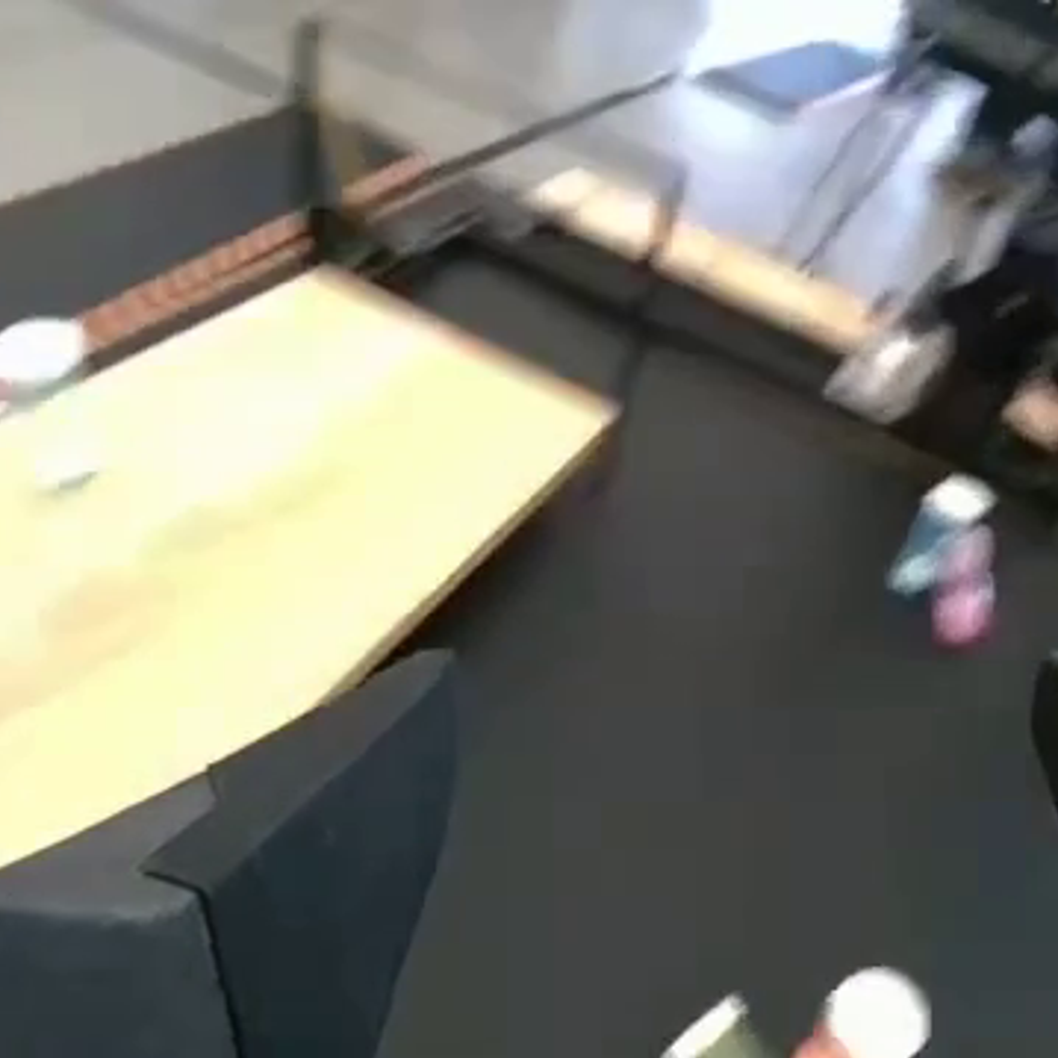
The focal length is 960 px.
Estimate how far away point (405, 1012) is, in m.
0.31
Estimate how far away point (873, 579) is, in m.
0.53
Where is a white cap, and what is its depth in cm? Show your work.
Position in the image: (873, 1006)
Edges: (826, 1013), (926, 1013)
Size in the image = 926 - 826 = 100 px
True size ≈ 3.1 cm
Depth = focal length · true size / size in the image = 960 · 3.1 / 100 = 29.8 cm
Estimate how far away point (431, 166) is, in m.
2.71
